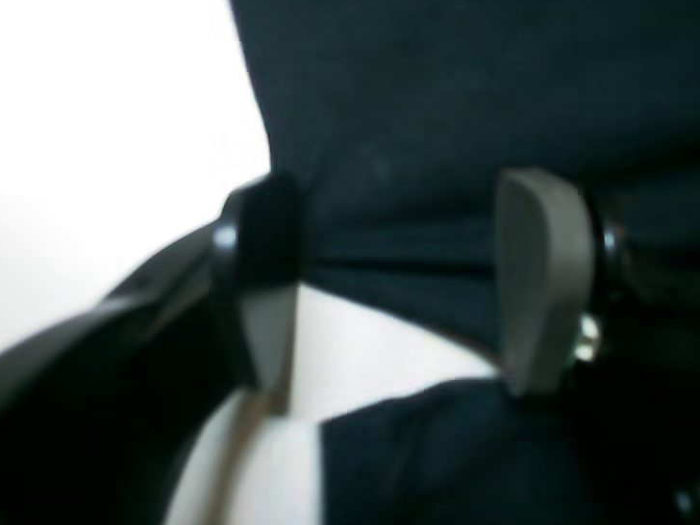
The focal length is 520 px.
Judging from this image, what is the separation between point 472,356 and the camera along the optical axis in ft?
0.353

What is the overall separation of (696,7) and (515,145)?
0.069 m

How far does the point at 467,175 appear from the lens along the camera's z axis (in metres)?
0.112

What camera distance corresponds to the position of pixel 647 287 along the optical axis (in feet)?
0.247

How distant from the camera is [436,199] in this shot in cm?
11.1

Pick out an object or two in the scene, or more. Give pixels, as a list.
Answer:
- t-shirt (547, 32)

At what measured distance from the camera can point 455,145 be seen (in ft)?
0.369

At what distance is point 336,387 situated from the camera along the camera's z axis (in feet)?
0.377

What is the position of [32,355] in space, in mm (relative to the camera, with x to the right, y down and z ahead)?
(-37, 11, 66)

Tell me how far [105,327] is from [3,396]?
14 millimetres

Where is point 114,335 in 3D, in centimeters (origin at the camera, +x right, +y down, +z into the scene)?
(-3.0, 0.9, 7.1)

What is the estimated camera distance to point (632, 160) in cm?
11.3

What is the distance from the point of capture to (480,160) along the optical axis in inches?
4.42
